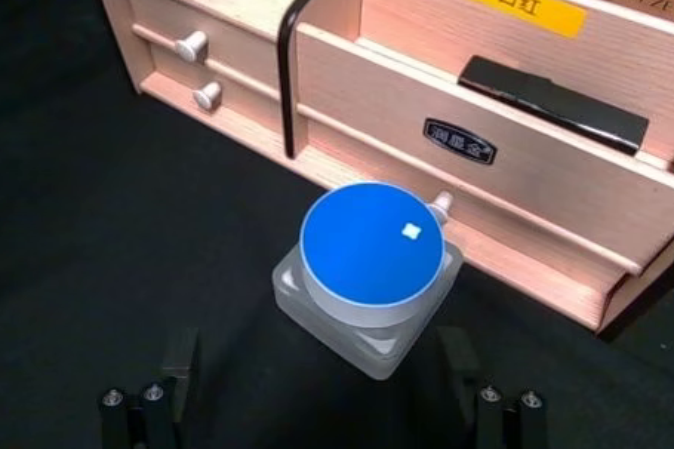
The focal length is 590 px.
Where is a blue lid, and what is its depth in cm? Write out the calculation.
Position in the image: (371, 239)
Endpoints: (301, 243), (443, 243)
Span in the image = 443 - 301 = 142 px
Physical span ≈ 5.2 cm
Depth = focal length * physical span / span in the image = 590 * 5.2 / 142 = 21.6 cm
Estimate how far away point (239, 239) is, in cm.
28.4
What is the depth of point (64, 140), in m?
0.328
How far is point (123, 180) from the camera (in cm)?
30.9
